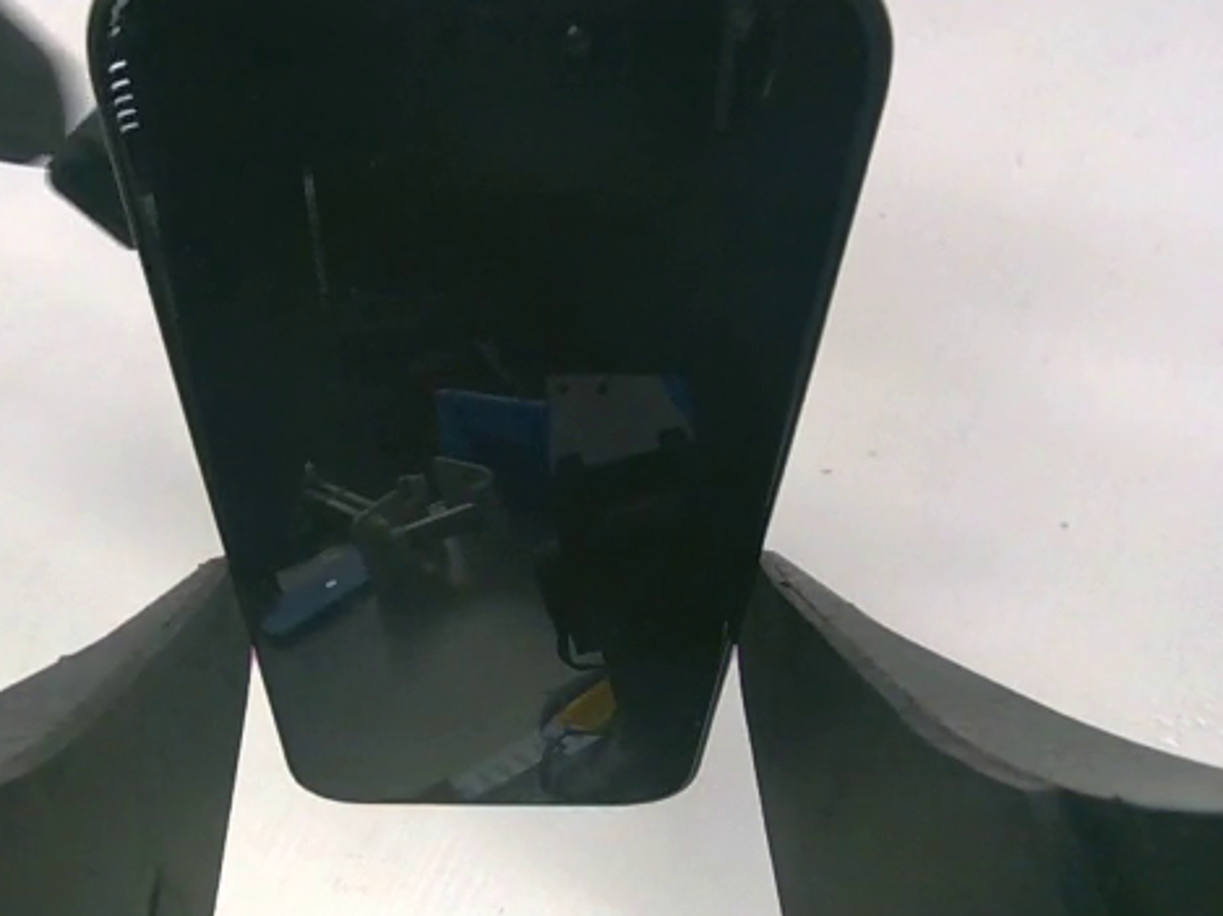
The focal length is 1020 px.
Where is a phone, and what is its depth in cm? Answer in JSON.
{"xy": [488, 194], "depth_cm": 9.7}
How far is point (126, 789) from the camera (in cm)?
9.7
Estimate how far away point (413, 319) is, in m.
0.106
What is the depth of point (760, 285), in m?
0.104
